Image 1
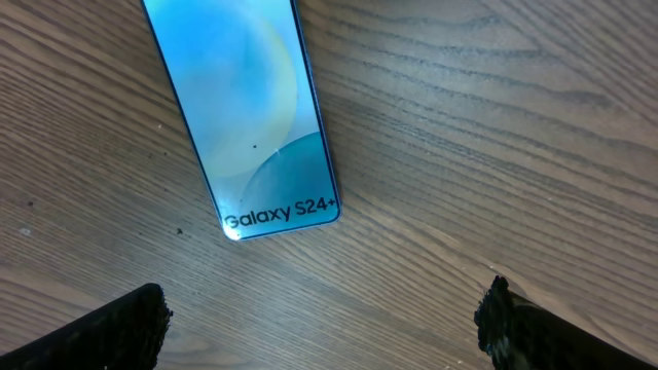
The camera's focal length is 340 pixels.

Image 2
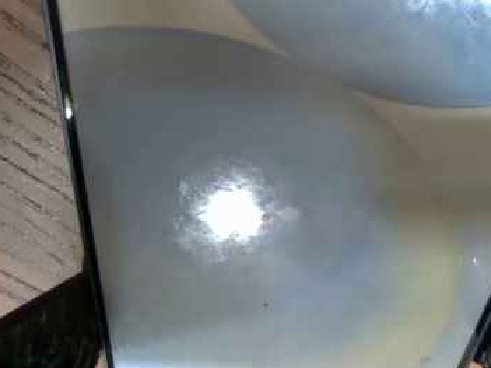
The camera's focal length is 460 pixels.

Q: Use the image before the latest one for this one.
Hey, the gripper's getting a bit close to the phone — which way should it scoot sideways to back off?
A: right
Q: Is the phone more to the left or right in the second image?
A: right
